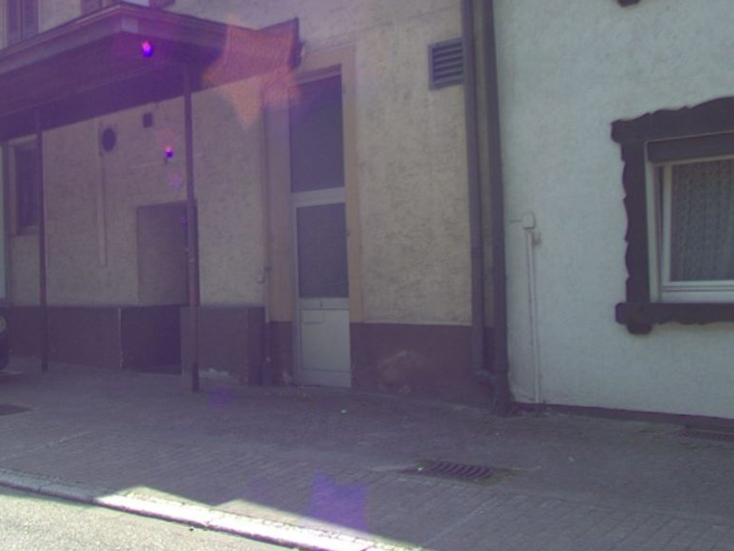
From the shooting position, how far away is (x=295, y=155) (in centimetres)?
1091

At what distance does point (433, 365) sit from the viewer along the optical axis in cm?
949

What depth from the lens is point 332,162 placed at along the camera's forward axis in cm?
1056

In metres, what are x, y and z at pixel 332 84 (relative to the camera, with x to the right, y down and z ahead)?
(-0.40, -2.02, 10.52)

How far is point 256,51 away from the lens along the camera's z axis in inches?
396

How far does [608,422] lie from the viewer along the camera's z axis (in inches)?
331

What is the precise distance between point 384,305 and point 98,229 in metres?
4.94

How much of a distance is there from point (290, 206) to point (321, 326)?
4.56ft

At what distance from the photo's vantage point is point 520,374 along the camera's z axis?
29.5 ft

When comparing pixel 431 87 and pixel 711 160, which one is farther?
pixel 431 87

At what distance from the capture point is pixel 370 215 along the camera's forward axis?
993cm

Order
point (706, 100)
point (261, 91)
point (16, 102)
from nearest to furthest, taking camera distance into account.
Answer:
point (706, 100)
point (261, 91)
point (16, 102)

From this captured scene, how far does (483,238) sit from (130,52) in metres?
3.96

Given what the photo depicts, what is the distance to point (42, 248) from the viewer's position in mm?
13777

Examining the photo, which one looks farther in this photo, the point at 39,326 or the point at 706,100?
the point at 39,326

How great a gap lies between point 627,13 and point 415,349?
3.47m

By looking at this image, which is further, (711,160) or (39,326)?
(39,326)

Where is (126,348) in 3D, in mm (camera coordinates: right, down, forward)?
(-3133, 940, 12194)

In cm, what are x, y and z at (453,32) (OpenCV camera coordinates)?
(78, -224, 934)

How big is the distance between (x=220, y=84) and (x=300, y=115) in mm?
1144

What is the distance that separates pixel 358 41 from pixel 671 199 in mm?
3412

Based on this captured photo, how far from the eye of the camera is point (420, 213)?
960 cm

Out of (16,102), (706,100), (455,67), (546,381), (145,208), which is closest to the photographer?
(706,100)
